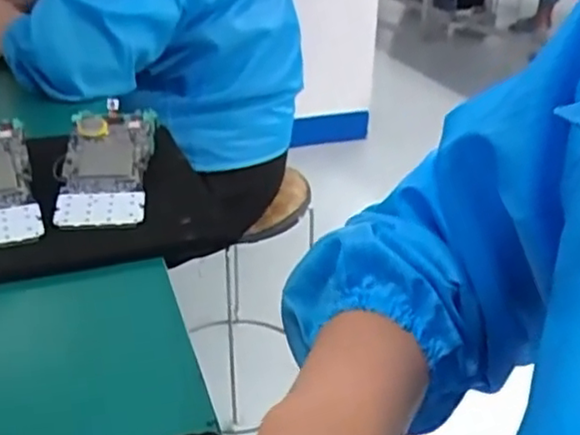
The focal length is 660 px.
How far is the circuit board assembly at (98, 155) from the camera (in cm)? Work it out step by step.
Opposite edges: (108, 98), (108, 227)
Physical span ≈ 10.4 cm
Apparent span = 227 - 98 = 129 px
Distance from the camera = focal length * physical span / apparent span = 660 * 10.4 / 129 = 53.2 cm
